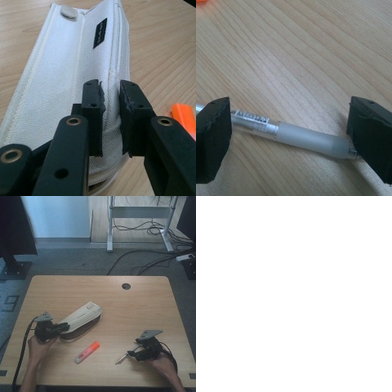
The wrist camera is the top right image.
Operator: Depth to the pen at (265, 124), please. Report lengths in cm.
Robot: Roughly 10.2 centimetres from the viewpoint.
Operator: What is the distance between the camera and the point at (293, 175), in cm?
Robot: Depth: 10.0 centimetres.
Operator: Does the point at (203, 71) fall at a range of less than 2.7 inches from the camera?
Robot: No.
